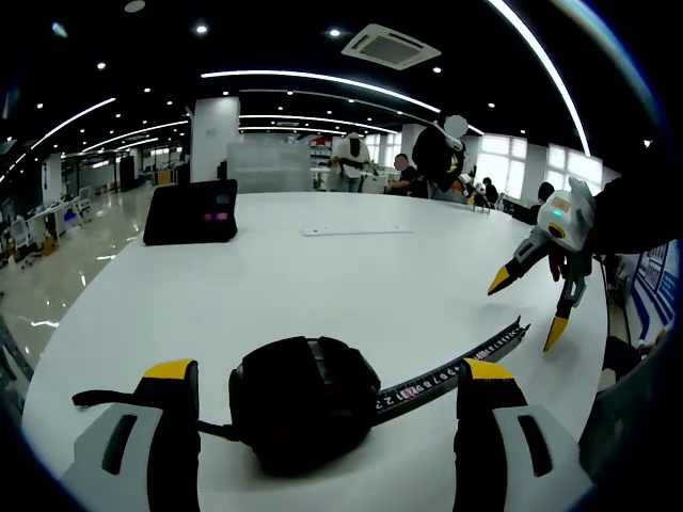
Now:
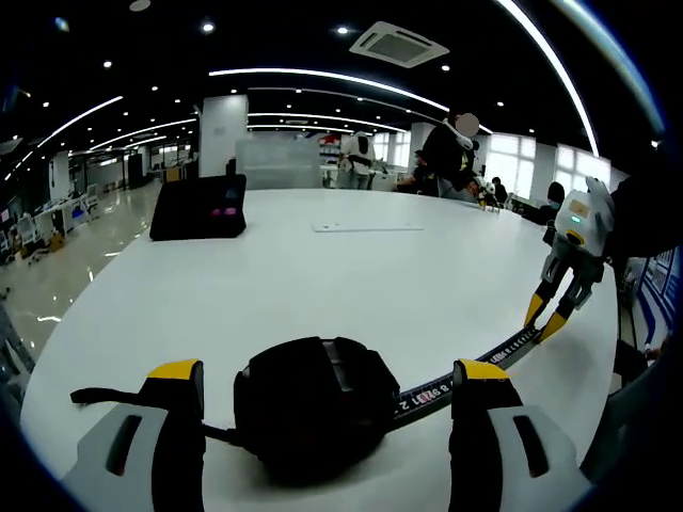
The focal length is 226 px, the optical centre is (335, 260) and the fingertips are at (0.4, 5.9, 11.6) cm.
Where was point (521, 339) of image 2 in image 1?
[505, 337]
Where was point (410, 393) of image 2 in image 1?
[394, 389]
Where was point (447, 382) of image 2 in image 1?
[430, 378]
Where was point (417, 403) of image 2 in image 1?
[401, 399]
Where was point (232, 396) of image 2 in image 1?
[227, 393]
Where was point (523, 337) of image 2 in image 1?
[507, 335]
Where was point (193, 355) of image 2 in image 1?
[187, 356]
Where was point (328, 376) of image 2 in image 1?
[313, 372]
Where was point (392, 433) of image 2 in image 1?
[377, 427]
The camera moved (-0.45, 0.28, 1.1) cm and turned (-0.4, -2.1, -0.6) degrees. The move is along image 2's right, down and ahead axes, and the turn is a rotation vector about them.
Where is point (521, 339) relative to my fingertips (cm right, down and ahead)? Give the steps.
Same point in image 1: (505, 337)
Lens distortion: too large to triangulate
Depth: about 18.6 cm
Right of the camera: about 21.8 cm
Down from the camera: about 9.3 cm
From the fingertips = (right, down, depth) - fingertips = (21.8, 9.3, 18.6) - (0.4, 5.9, 11.6) = (21.4, 3.4, 7.0) cm
Would closing now pinch that exact spot? no
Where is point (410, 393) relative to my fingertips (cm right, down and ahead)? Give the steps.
Same point in image 1: (394, 389)
Lens distortion: too large to triangulate
Depth: about 14.6 cm
Right of the camera: about 5.8 cm
Down from the camera: about 10.3 cm
From the fingertips = (right, down, depth) - fingertips = (5.8, 10.3, 14.6) - (0.4, 5.9, 11.6) = (5.4, 4.4, 3.0) cm
Would closing now pinch that exact spot? no
